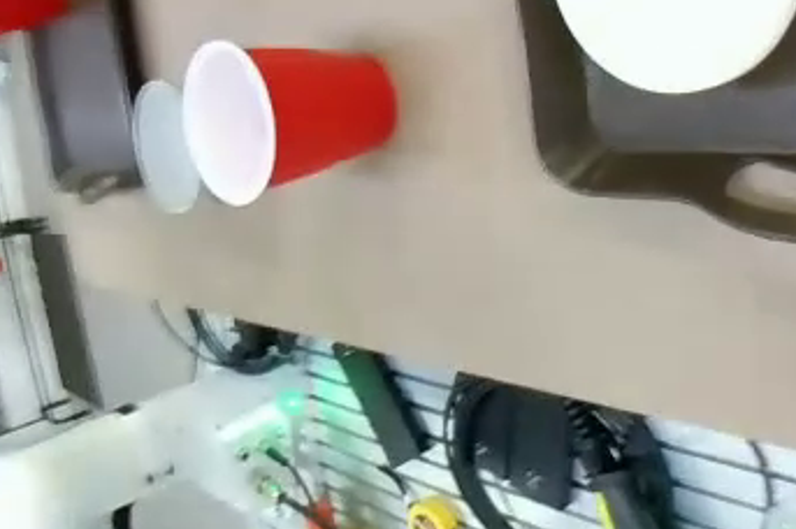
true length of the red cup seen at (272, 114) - 12.9cm.
